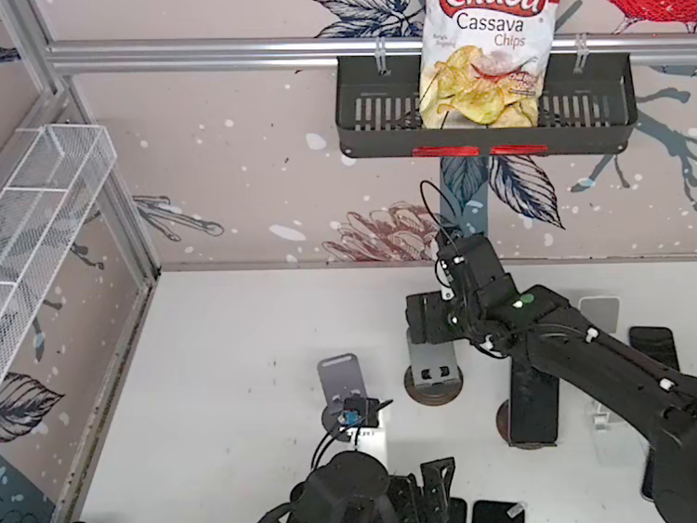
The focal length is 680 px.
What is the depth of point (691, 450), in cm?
56.1
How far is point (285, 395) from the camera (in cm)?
107.2
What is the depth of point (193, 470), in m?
0.978
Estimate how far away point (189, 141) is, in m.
1.090
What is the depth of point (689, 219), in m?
1.219
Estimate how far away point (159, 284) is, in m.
1.223
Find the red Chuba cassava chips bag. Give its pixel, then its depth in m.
(483, 60), 0.874 m
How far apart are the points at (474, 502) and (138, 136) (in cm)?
77.1
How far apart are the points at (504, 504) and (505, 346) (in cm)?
30.7
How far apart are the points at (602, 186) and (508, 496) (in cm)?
56.1
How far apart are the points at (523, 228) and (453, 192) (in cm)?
15.4
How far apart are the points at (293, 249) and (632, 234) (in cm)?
62.6
